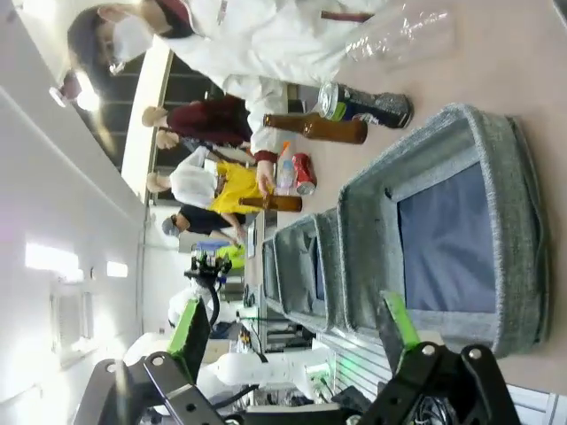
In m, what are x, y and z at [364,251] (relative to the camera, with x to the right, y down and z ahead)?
(0.121, 0.050, 0.476)

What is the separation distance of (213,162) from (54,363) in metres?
2.355

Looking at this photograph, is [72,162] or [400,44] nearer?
[400,44]

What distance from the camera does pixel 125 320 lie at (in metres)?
4.000

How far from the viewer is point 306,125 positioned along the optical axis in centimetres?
56.2

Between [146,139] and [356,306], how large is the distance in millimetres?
4499

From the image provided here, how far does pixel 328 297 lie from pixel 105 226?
378.4cm

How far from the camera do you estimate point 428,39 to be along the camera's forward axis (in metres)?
0.385

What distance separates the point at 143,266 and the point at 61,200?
257.7cm

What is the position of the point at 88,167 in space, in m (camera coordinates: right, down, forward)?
(-2.133, -0.554, 3.021)

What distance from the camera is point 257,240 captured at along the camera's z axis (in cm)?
275.2

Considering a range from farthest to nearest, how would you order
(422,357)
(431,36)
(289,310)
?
1. (289,310)
2. (431,36)
3. (422,357)

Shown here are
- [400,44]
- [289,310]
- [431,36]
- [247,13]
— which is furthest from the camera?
[289,310]

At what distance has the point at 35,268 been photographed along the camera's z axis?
202.3 centimetres

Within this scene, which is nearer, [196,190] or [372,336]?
[372,336]

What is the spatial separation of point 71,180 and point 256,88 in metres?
2.700

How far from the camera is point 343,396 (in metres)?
0.730

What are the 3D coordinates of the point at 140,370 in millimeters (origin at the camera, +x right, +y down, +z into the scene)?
(-48, 50, 92)

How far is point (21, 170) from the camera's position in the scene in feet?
6.073

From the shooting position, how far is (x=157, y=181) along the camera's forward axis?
281.1cm

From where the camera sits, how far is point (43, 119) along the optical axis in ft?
6.811

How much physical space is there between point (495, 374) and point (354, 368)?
0.911m

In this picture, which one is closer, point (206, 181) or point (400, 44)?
point (400, 44)
